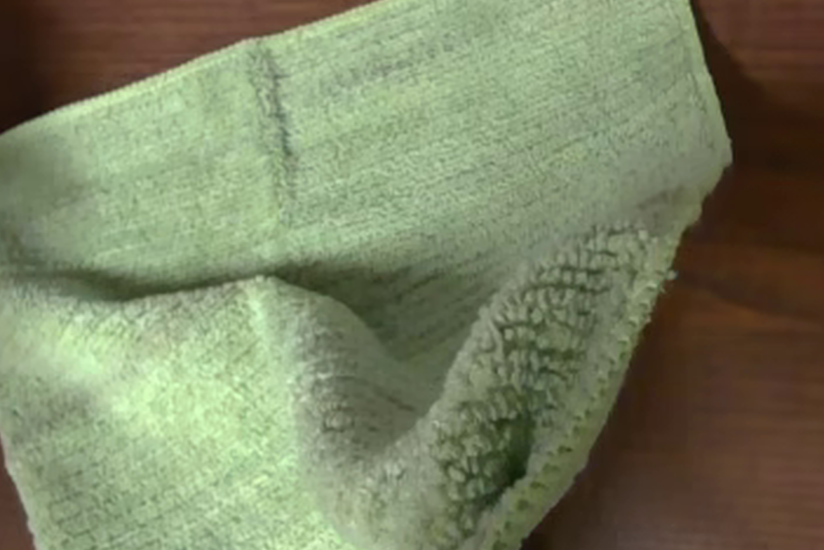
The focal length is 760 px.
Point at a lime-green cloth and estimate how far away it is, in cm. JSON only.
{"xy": [304, 262], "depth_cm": 26.4}
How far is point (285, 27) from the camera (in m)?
0.280
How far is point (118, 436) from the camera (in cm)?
26.6
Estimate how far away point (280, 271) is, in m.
0.265
